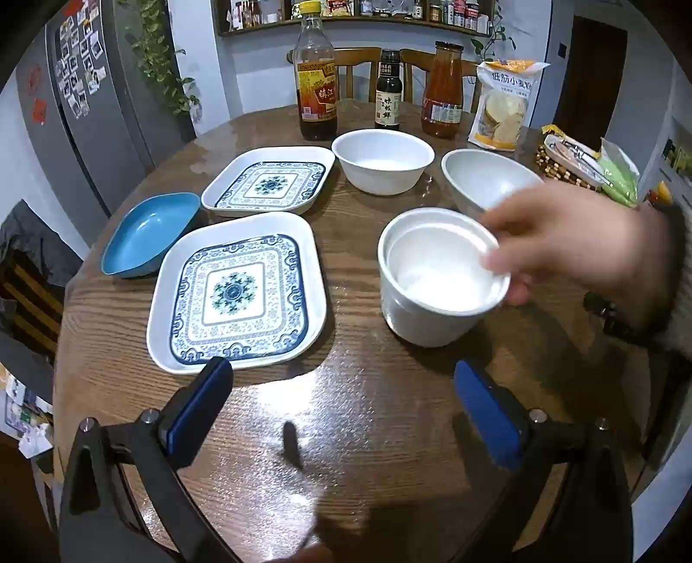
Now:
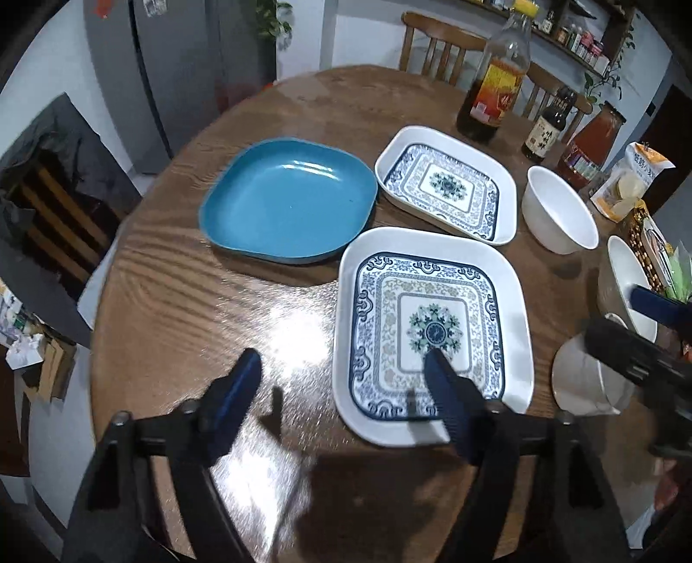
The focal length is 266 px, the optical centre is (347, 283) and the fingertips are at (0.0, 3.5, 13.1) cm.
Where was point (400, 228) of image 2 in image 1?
[205, 227]
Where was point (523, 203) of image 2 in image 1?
[343, 168]
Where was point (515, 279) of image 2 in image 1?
[308, 229]
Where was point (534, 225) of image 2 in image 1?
[357, 181]
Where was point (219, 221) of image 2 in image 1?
[114, 263]
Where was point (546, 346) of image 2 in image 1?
[376, 279]
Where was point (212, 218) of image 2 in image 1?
[109, 262]
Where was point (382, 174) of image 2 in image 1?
[213, 198]
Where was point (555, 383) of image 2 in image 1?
[384, 309]
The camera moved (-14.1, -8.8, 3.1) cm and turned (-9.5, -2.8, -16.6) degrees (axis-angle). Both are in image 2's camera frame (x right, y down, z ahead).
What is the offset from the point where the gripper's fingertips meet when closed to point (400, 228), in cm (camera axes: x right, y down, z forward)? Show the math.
In image 1: (205, 227)
Lens distortion: too large to triangulate
Depth by eye ≈ 19.9 cm
Right of the camera ≈ 4.1 cm
Down from the camera ≈ -4.2 cm
Offset = (right, down, depth) - fingertips = (4.1, -4.2, 19.9) - (0.0, 3.5, 13.1) = (4.1, -7.7, 6.8) cm
Between the fingers? no
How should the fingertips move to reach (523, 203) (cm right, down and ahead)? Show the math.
In image 1: (343, 168)
Lens distortion: too large to triangulate
Depth by eye ≈ 23.2 cm
Right of the camera ≈ 19.1 cm
Down from the camera ≈ -8.6 cm
Offset = (right, down, depth) - fingertips = (19.1, -8.6, 23.2) - (0.0, 3.5, 13.1) = (19.1, -12.1, 10.1) cm
Between the fingers? no
